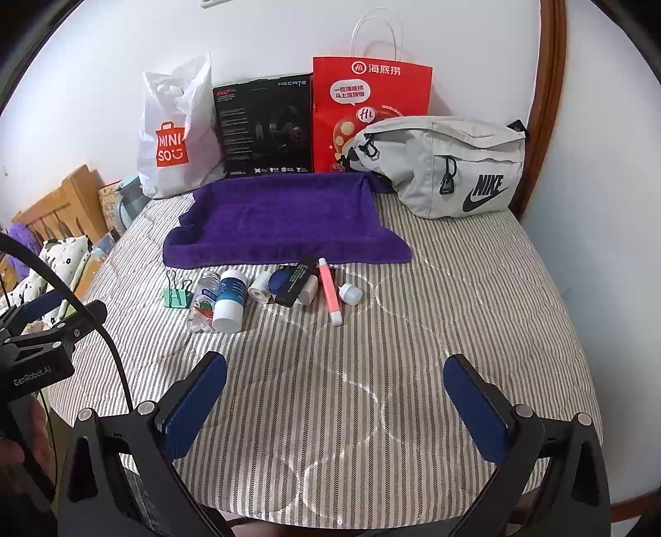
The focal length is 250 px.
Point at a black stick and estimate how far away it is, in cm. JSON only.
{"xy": [296, 281], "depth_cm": 28.8}
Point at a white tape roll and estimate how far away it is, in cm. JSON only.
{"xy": [260, 287], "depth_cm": 29.7}
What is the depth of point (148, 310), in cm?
30.1
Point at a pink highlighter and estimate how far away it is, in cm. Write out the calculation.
Location: (329, 291)
Endpoints: (321, 257), (338, 326)
Apparent span = √((338 − 321)² + (326 − 257)²) = 71 px
Actual span ≈ 9.0 cm
Depth = focal length × actual span / apparent span = 250 × 9.0 / 71 = 31.7 cm
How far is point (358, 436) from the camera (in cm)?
21.0
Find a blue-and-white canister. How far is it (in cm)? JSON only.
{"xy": [231, 300], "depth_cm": 27.7}
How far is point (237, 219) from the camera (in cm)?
42.4
